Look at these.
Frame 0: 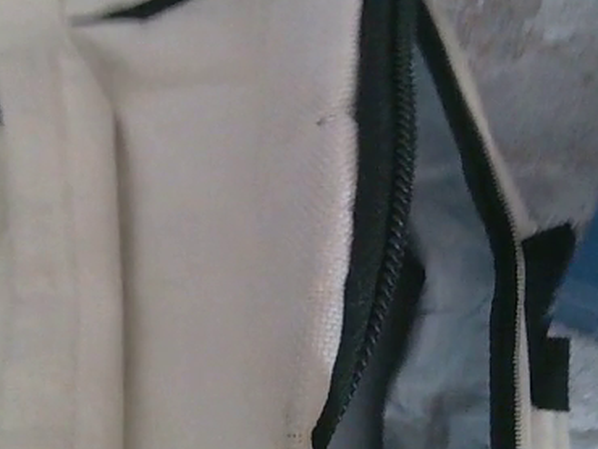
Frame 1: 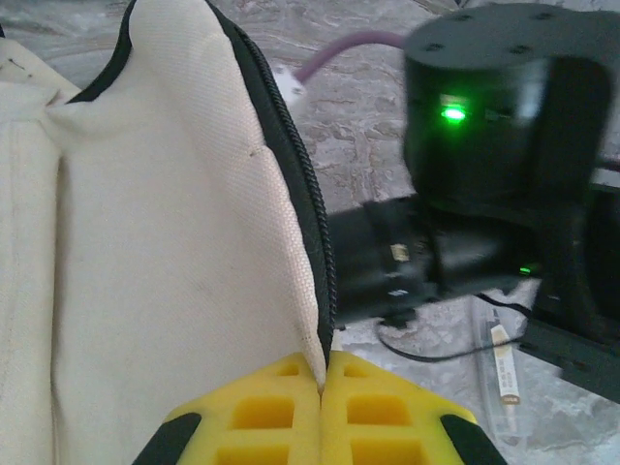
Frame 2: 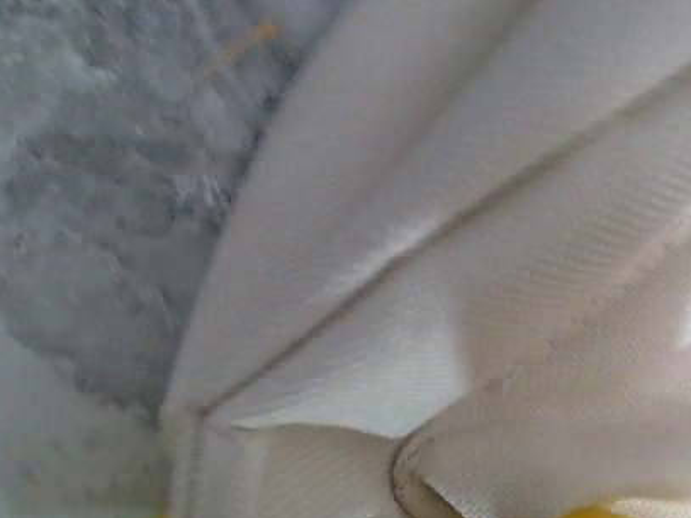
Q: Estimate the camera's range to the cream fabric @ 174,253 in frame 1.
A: 7.6 inches
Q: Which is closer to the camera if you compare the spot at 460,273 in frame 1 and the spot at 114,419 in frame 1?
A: the spot at 460,273 in frame 1
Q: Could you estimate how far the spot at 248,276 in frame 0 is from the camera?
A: 9.2 inches
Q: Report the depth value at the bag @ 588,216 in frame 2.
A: 3.0 inches
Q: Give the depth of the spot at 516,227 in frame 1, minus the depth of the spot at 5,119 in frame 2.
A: 3.1 inches
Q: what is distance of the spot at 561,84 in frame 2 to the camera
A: 2.9 inches
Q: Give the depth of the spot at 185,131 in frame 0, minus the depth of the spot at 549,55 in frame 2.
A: 7.0 inches
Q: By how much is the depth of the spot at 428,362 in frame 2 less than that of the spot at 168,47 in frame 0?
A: 7.2 inches
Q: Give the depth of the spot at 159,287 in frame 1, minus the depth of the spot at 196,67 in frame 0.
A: -2.4 inches
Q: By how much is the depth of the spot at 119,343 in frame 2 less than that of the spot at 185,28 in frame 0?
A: 6.8 inches
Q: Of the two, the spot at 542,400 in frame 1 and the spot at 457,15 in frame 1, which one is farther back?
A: the spot at 542,400 in frame 1
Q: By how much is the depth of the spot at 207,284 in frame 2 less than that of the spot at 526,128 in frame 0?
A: 8.2 inches
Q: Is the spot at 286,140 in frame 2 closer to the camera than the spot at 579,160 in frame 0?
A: yes
